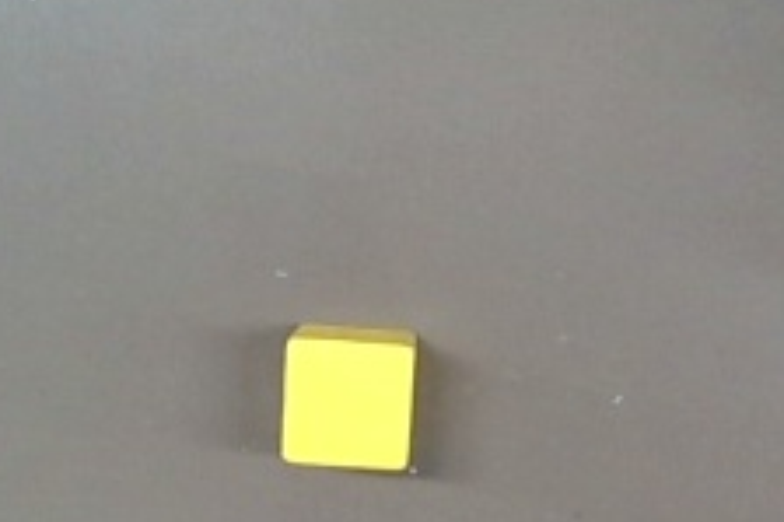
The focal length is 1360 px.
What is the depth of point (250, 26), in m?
0.554
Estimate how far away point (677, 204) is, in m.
0.565
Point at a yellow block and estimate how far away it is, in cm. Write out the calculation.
Location: (351, 376)
Opposite edges: (344, 468), (353, 328)
Apparent size = sqrt((353 - 344)^2 + (468 - 328)^2) = 140 px
Real size ≈ 5.4 cm
Distance from the camera = focal length * real size / apparent size = 1360 * 5.4 / 140 = 52.5 cm
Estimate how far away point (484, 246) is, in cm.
56.8
